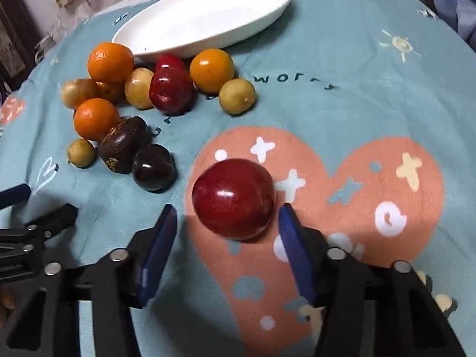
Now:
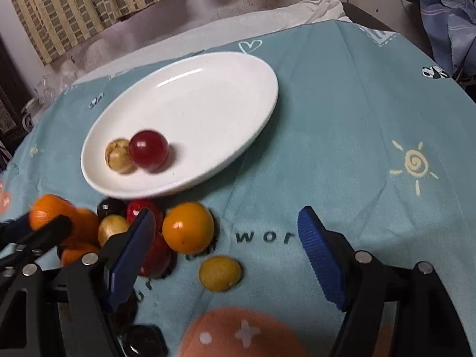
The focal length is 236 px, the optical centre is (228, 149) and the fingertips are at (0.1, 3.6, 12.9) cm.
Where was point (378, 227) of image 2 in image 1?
[371, 73]
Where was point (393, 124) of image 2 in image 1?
[384, 25]
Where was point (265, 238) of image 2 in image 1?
[278, 80]
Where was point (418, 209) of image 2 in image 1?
[404, 68]
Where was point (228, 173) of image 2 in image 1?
[247, 43]
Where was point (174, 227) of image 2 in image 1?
[200, 64]
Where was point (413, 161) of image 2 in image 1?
[399, 42]
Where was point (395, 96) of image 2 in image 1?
[388, 13]
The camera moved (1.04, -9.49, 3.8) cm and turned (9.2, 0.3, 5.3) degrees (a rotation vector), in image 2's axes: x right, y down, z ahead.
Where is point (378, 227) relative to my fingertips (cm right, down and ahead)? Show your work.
In image 1: (371, 73)
Lens distortion: too large to triangulate
Estimated depth ≈ 12.5 cm
Right of the camera ≈ 9.8 cm
Down from the camera ≈ 5.1 cm
Offset = (right, down, depth) - fingertips = (9.8, 5.1, 12.5) - (0.1, 3.6, 12.9) = (9.7, 1.5, -0.4) cm
Between the fingers? no
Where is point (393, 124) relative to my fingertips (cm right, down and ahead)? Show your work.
In image 1: (384, 25)
Lens distortion: too large to triangulate
Estimated depth ≈ 16.5 cm
Right of the camera ≈ 14.1 cm
Down from the camera ≈ -2.2 cm
Offset = (right, down, depth) - fingertips = (14.1, -2.2, 16.5) - (0.1, 3.6, 12.9) = (14.0, -5.8, 3.6) cm
Between the fingers? no
